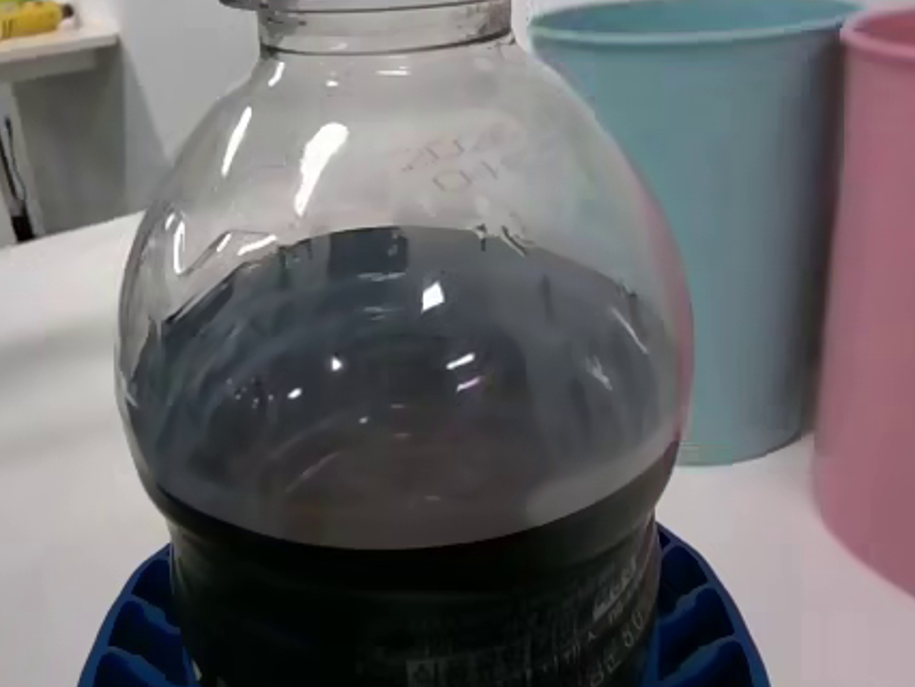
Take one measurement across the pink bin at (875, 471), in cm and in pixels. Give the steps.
Actual size ≈ 23.6 cm
Edge pixels: (876, 13), (876, 567)
Size in the image = 567 − 13 = 554 px
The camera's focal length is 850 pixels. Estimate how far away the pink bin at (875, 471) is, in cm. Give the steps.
Depth = focal length × actual size ÷ size in the image = 850 × 23.6 ÷ 554 = 36.2 cm
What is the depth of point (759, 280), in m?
0.397
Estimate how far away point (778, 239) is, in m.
0.390
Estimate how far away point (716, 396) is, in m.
0.422
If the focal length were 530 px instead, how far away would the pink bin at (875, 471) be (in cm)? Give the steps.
Depth = focal length × actual size ÷ size in the image = 530 × 23.6 ÷ 554 = 22.6 cm
